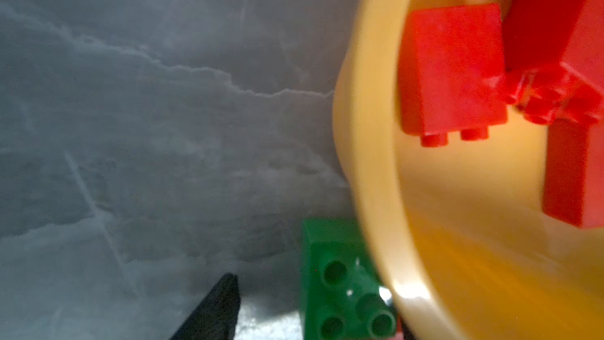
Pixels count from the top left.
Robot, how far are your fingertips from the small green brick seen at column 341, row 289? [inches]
0.5
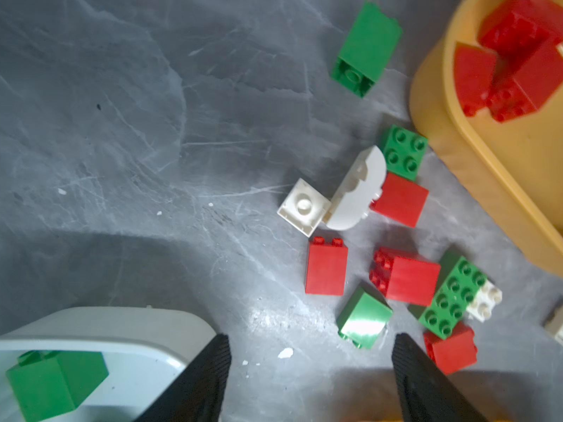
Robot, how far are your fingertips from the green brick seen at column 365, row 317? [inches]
4.5
